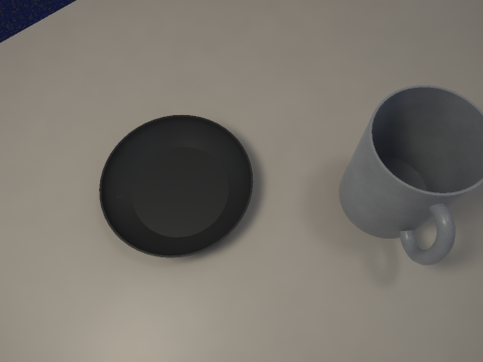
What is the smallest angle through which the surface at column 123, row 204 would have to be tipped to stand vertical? around 52°
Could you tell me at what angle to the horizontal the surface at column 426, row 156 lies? around 90°
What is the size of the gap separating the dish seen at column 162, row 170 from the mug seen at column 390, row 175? around 2.7 in
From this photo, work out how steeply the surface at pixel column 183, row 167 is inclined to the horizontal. around 0°
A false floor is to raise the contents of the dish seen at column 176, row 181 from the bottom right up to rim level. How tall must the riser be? around 0.8 in
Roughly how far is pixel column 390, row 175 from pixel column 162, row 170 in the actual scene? around 7.3 in
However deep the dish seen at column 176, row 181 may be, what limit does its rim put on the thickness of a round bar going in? around 4.5 in
